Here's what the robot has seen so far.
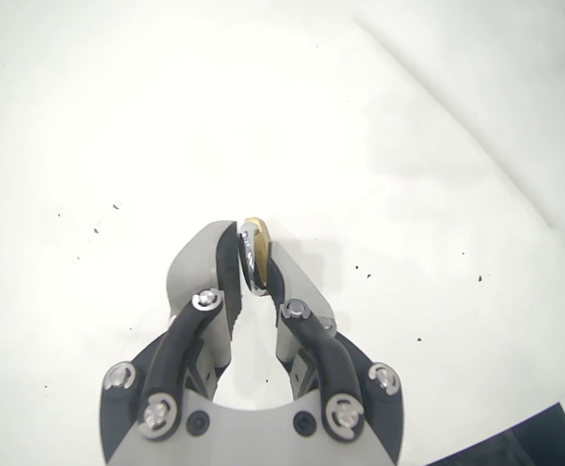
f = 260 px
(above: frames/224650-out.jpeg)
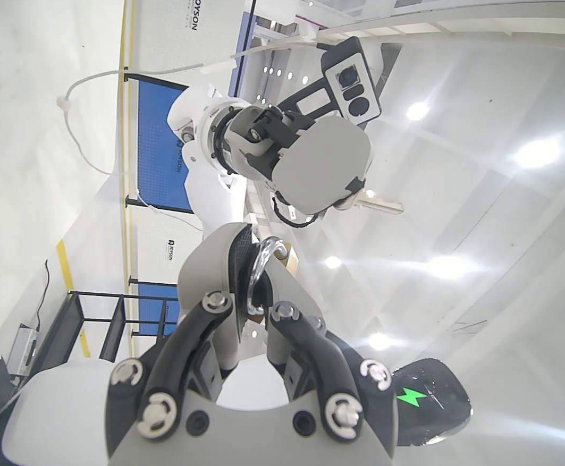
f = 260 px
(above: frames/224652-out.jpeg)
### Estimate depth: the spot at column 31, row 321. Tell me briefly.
Estimated at 61 inches.

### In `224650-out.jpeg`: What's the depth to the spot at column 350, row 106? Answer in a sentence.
That's 7 inches.

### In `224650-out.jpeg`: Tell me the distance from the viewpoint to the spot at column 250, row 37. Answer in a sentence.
It's roughly 7 inches from the lens.

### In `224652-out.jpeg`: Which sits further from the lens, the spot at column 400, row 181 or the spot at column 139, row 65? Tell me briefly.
The spot at column 400, row 181, I'd say.

